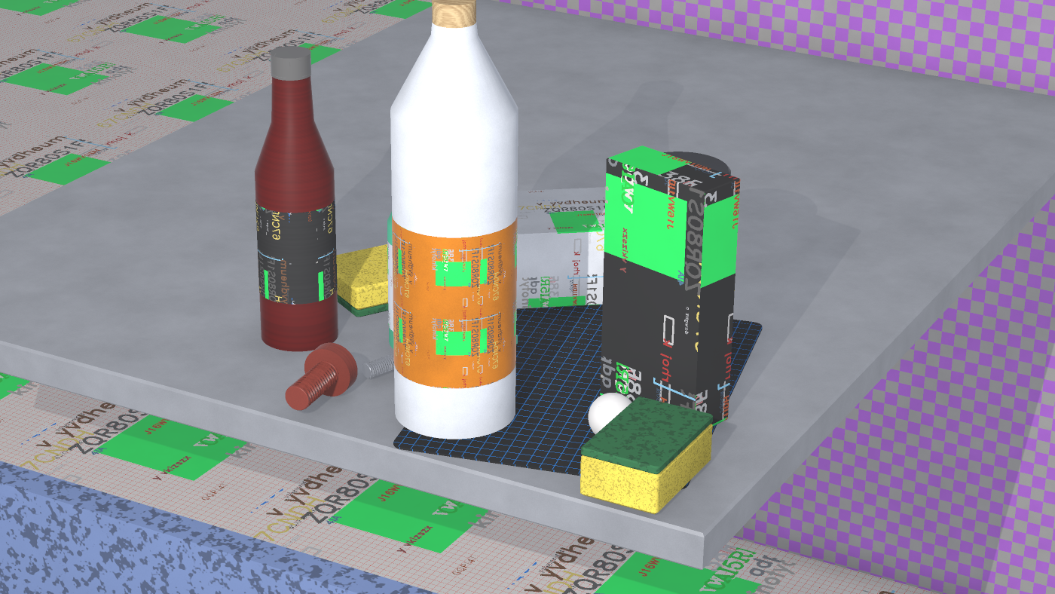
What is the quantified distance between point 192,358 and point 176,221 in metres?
0.28

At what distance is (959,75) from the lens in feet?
7.82

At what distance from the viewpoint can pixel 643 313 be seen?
1.64 meters

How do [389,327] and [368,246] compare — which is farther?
[368,246]

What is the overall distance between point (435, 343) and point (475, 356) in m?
0.03

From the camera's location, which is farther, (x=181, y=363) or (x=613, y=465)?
(x=181, y=363)

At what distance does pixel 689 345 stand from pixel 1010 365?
945mm

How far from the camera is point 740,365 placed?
175.0 cm

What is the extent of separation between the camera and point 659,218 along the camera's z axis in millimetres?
1605

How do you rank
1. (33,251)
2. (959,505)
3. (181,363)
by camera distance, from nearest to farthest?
(181,363)
(33,251)
(959,505)

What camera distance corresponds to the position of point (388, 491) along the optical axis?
2.82m

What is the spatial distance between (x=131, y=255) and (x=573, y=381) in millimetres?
437

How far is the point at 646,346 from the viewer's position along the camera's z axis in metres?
1.65

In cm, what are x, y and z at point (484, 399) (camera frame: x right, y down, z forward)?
(-3.0, 7.3, 163.0)

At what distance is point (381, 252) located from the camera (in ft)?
6.18

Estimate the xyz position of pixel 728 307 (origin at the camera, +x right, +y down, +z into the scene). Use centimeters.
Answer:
(14.2, 0.8, 162.7)

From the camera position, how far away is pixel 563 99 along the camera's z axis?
231.4 centimetres
